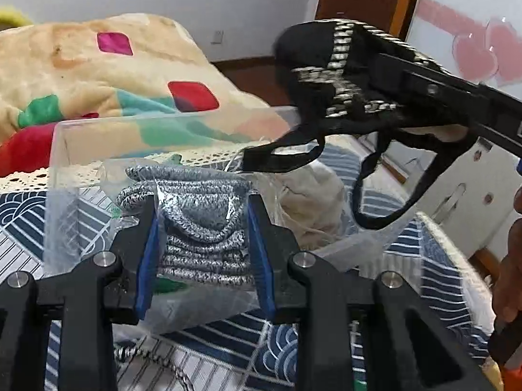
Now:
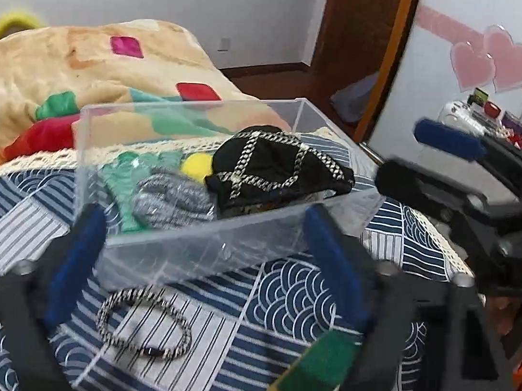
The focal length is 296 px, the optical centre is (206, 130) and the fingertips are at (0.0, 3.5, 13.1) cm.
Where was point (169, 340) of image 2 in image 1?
out of view
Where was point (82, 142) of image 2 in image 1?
[53, 168]
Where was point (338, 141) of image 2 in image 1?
[350, 149]
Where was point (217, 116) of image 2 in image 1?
[214, 119]
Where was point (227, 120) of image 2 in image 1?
[226, 124]
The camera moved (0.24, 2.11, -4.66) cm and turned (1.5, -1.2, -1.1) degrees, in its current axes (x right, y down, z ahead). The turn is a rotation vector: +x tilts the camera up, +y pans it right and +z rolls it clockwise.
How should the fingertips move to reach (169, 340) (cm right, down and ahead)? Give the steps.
Match in image 1: out of view, so can't triangulate
Estimated depth ~ 16.6 cm
Right of the camera ~ -2.6 cm
Down from the camera ~ 14.6 cm
Offset = (right, down, depth) - fingertips = (-2.6, 14.6, 16.6) - (0.0, 3.5, 13.1) = (-2.6, 11.1, 3.5) cm
Between the fingers? no
